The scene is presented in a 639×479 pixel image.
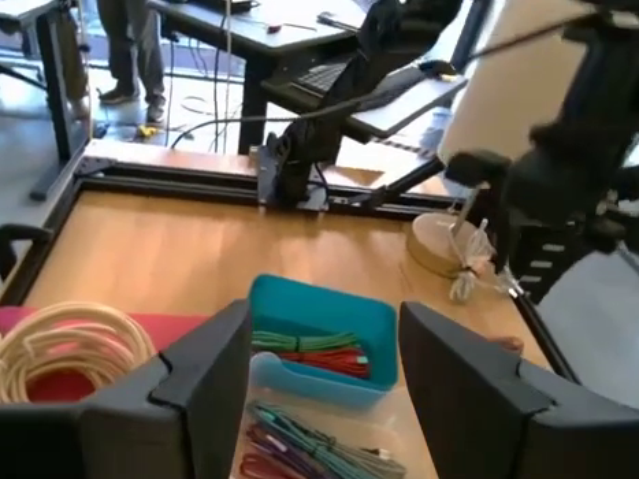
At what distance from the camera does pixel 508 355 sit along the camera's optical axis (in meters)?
0.079

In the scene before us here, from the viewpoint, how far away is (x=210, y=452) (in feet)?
0.227

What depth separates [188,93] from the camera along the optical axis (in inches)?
118.78

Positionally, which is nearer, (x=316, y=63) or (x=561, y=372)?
(x=561, y=372)

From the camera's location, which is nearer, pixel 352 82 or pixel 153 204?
pixel 352 82

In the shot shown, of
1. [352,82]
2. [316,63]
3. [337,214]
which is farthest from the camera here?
[316,63]

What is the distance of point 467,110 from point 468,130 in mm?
29

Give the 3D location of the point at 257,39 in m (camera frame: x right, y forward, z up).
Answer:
(-0.153, 1.076, 0.491)

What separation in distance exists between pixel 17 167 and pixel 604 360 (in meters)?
2.849

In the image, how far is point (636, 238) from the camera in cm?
35.6

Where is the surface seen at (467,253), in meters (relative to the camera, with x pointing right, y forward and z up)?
(0.235, 0.732, -0.023)

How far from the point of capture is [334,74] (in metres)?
1.167

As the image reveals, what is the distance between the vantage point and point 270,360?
462 millimetres

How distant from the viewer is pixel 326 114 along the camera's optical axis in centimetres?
65.3

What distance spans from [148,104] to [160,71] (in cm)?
22.5

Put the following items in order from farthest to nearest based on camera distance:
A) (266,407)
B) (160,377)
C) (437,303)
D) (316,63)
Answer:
1. (316,63)
2. (437,303)
3. (266,407)
4. (160,377)

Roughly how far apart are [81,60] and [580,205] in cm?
253.1

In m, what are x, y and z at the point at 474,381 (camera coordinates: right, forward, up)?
(0.025, 0.073, -0.023)

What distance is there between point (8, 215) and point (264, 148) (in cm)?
160.6

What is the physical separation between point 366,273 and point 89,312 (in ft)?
1.406

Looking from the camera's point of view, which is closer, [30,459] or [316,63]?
[30,459]

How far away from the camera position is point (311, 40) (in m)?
1.160

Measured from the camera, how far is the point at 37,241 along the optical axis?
598 millimetres
